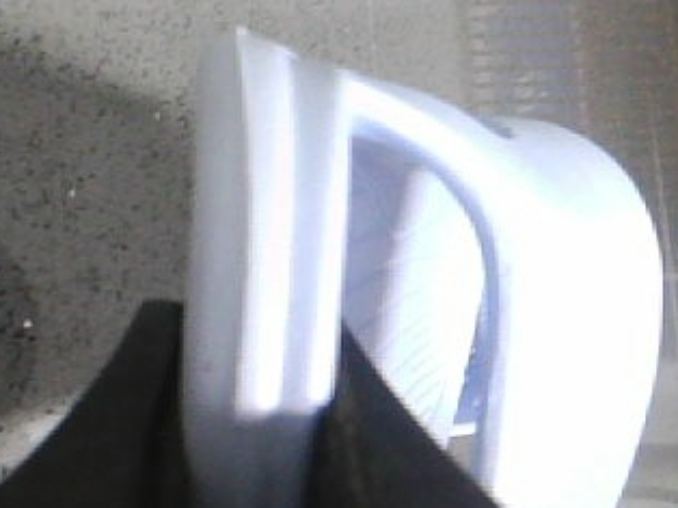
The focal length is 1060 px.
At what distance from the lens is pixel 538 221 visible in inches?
5.71

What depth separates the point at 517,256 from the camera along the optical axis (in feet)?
0.473

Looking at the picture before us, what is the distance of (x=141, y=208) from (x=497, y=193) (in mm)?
212

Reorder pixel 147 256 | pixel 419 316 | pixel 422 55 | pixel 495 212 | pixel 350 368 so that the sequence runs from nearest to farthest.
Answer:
pixel 350 368 < pixel 495 212 < pixel 419 316 < pixel 147 256 < pixel 422 55

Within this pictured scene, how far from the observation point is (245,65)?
110 mm

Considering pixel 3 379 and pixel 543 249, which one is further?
pixel 3 379

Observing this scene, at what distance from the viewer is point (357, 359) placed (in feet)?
0.356

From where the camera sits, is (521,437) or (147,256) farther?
(147,256)

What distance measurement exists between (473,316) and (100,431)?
0.352 ft

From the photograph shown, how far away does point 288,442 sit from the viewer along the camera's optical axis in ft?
0.324

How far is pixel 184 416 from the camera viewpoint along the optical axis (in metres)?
0.099

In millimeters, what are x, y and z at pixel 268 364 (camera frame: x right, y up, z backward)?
(-6, -10, -98)

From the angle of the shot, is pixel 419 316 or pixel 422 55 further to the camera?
pixel 422 55

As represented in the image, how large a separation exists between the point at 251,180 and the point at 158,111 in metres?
0.254

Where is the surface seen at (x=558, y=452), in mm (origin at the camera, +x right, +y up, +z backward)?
(31, -28, -162)

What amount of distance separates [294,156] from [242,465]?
0.030 m

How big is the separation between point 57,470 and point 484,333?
0.102 metres

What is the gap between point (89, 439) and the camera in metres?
0.084

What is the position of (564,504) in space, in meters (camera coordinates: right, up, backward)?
(0.033, -0.037, -0.166)

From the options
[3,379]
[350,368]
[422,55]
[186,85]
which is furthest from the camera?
[422,55]

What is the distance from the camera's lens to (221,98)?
109mm

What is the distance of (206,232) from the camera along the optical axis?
0.103 meters
